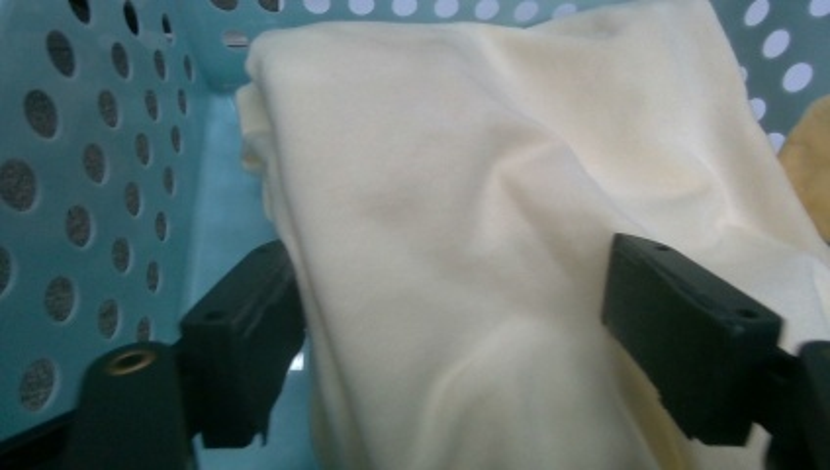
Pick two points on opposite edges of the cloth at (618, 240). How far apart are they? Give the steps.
Physical size ≈ 12.8 cm
Opposite edges: (293, 263), (815, 227)
Apparent size = √((815 - 293)² + (263 - 227)²) = 523 px
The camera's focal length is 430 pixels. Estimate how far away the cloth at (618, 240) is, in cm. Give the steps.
Distance = focal length × physical size / apparent size = 430 × 12.8 / 523 = 10.5 cm
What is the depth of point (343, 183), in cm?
9.9
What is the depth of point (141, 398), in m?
0.05
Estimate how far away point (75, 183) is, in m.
0.09
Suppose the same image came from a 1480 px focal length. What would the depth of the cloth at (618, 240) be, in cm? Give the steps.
Distance = focal length × physical size / apparent size = 1480 × 12.8 / 523 = 36.2 cm
